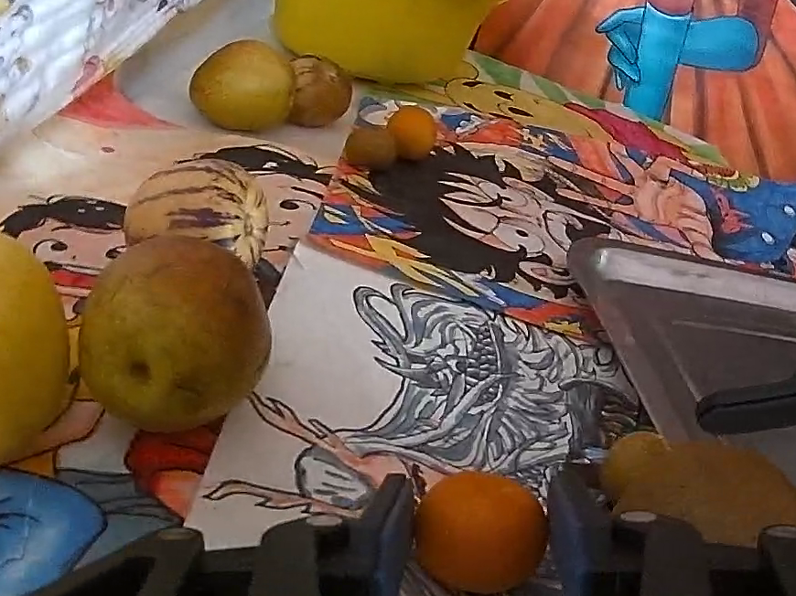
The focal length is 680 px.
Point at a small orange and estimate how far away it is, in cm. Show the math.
Position in the image: (481, 530)
Opposite edges: (478, 595), (485, 472)
Size in the image = √((485 − 478)² + (595 − 472)²) = 123 px
Real size ≈ 2.8 cm
Distance from the camera = focal length × real size ÷ size in the image = 680 × 2.8 ÷ 123 = 15.5 cm
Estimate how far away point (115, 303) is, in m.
0.140
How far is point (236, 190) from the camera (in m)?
0.204
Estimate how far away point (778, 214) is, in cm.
48.6
